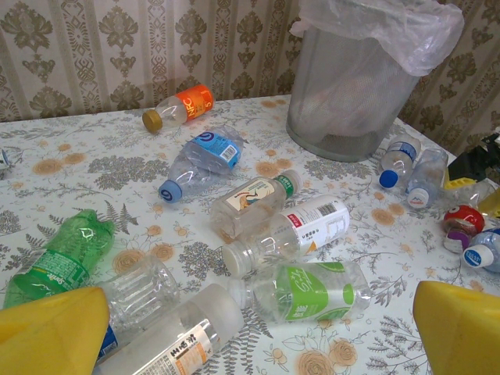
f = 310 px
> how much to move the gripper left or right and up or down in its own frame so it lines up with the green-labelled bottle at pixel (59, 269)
Left by 19.5 cm / down by 13.2 cm.
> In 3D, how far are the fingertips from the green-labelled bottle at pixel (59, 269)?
28.8 cm.
